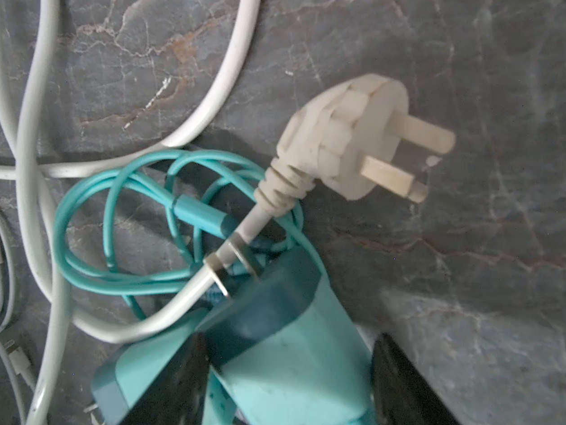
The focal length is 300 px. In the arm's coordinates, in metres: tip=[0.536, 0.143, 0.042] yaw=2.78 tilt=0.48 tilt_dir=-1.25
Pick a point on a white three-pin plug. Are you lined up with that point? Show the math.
White three-pin plug: at (344, 137)
Going straight down, the gripper lands at: (310, 299)
Offset right in the image ≈ 0.017 m
Offset up in the image ≈ 0.061 m
Image right, in the arm's axes = (cos(yaw), sin(yaw)) = (cos(2.78), sin(2.78)) = (-0.935, 0.354)
Image up, in the arm's axes = (-sin(yaw), cos(yaw)) = (-0.354, -0.935)
Move = offset right · image right + offset up · image up = 0.017 · (-0.935, 0.354) + 0.061 · (-0.354, -0.935) = (-0.037, -0.051) m
New position = tip + move = (0.536, 0.143) + (-0.037, -0.051) = (0.499, 0.092) m
Length of the move = √((-0.037)² + (-0.051)²) = 0.063 m
Lined up (within 0.02 m)? 0.063 ≥ 0.02, so no
